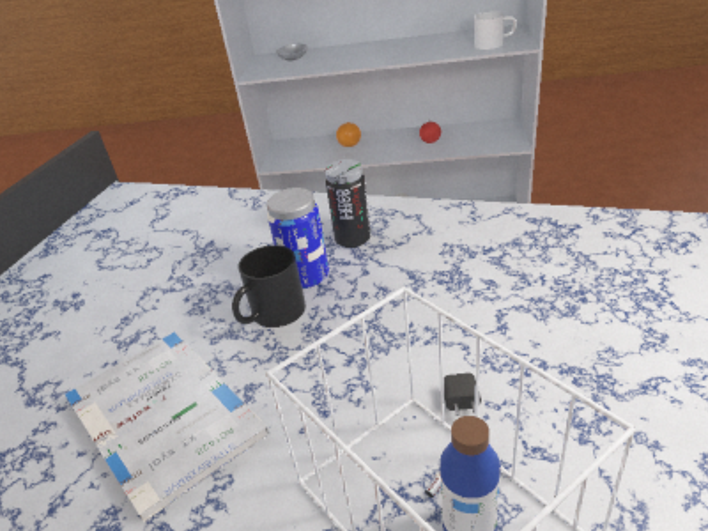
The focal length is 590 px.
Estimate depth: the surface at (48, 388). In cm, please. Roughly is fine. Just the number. 78
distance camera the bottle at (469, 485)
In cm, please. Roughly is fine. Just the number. 48
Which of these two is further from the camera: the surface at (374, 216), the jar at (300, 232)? surface at (374, 216)
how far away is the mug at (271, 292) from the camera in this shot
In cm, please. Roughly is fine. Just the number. 79
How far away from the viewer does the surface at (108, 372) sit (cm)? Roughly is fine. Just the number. 77
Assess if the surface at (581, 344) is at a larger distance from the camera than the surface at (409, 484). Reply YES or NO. YES
